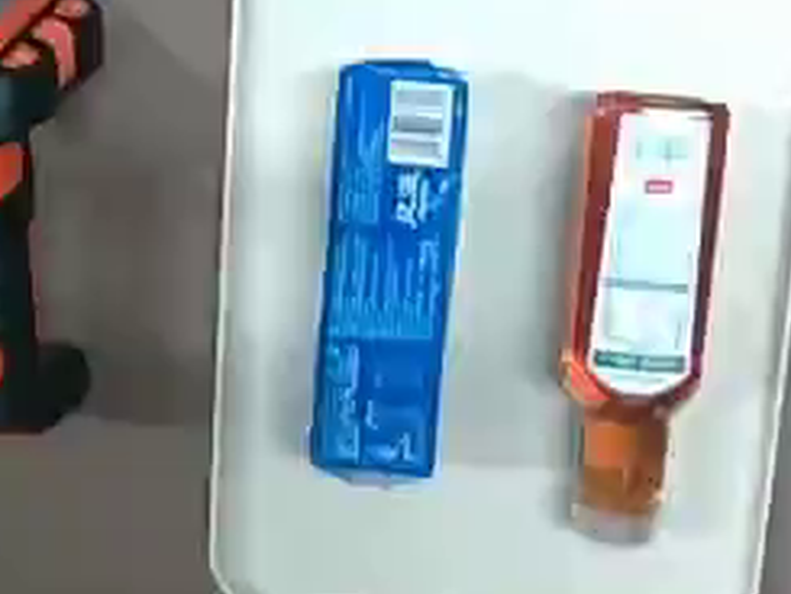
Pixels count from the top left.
The overall length of the blue packet at (x=398, y=143) works out to 0.179 m.
The width across the blue packet at (x=398, y=143) works out to 0.053 m.
